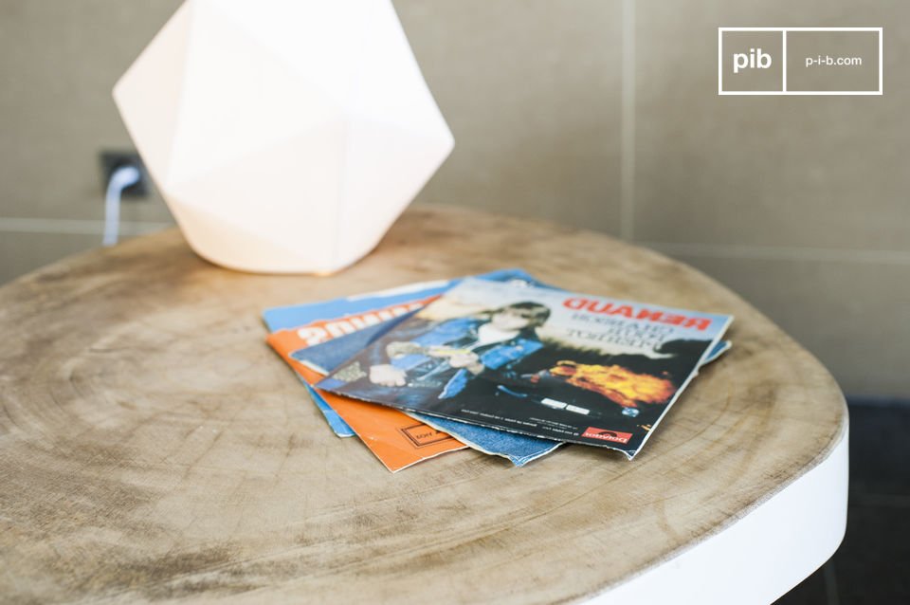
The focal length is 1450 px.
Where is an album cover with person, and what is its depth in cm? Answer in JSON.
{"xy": [537, 361], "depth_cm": 82.8}
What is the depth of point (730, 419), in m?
0.770
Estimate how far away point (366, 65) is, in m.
0.975
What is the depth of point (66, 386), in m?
0.834
